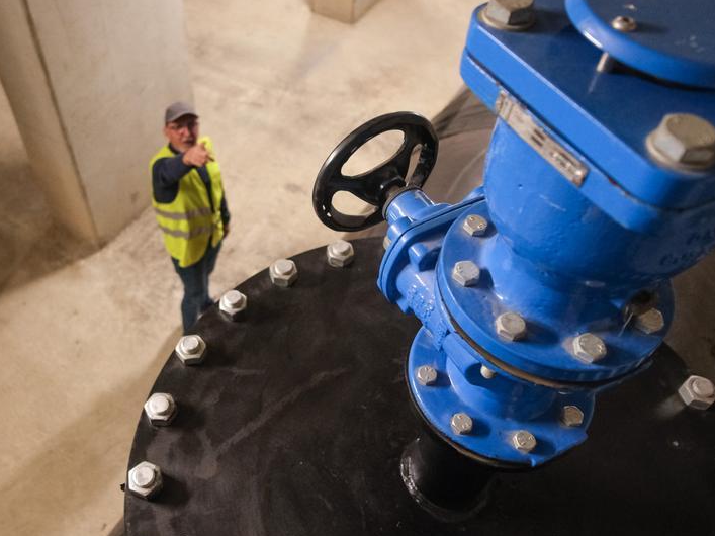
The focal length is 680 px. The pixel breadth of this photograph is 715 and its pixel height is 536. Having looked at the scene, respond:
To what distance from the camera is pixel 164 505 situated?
89 cm

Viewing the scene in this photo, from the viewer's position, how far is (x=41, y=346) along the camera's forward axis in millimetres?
2688

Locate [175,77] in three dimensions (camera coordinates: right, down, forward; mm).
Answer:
(-794, -833, 2876)

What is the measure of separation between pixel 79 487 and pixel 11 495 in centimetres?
24

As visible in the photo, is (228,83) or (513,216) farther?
(228,83)

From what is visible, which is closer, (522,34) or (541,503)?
(522,34)

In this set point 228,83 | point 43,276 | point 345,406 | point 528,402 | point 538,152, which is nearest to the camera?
point 538,152

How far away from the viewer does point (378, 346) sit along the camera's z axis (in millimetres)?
1070

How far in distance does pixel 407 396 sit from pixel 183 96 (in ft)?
7.67

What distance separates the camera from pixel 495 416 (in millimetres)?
851

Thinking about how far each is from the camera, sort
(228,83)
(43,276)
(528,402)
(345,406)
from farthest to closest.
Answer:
(228,83), (43,276), (345,406), (528,402)

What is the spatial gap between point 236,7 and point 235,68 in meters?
0.65

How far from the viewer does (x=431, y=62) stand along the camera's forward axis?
4.02 metres

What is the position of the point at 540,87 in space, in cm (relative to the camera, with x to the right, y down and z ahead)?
(14, -14, 55)

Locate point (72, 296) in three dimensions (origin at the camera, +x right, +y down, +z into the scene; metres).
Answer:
(-1.24, 0.13, 2.85)

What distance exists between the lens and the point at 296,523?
2.93 ft

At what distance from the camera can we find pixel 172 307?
2.86 m

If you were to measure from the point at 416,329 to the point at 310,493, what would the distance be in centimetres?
31

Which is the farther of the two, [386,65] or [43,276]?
[386,65]

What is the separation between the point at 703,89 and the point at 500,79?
144 millimetres

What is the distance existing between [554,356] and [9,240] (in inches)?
116

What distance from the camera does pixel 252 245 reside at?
10.1 feet

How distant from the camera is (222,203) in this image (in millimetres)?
2418
